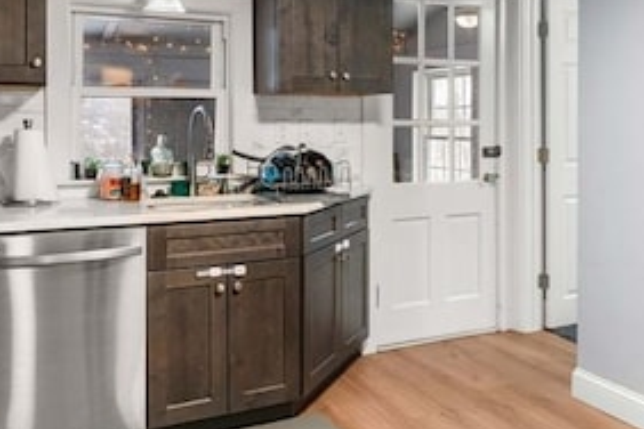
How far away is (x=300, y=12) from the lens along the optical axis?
11.0 feet

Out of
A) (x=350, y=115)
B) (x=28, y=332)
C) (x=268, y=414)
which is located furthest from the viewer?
(x=350, y=115)

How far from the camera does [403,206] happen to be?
4116 millimetres

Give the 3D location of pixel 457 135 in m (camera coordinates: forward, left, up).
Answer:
(4.25, -0.83, 0.49)

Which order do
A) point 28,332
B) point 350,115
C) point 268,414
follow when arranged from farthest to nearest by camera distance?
1. point 350,115
2. point 268,414
3. point 28,332

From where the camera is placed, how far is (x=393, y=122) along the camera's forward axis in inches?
160

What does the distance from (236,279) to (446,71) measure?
197cm

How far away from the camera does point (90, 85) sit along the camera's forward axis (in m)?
3.30

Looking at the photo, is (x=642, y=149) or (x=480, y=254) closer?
(x=642, y=149)

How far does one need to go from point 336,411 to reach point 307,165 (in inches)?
45.6

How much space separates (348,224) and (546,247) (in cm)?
154

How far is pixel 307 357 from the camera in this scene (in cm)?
322

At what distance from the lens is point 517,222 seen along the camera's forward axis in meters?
4.36

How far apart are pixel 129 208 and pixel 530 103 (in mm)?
2520

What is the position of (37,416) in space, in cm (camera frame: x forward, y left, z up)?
(269, 104, -72)

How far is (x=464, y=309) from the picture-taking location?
4.35 metres

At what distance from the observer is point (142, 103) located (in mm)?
3433

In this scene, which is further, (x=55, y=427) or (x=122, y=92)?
(x=122, y=92)

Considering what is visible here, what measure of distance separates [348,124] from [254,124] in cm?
57

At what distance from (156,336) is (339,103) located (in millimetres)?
1684

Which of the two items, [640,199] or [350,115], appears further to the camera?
[350,115]

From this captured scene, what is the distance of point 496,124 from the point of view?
14.0ft

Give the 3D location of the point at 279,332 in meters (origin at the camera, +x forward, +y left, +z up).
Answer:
(3.12, 0.18, -0.49)
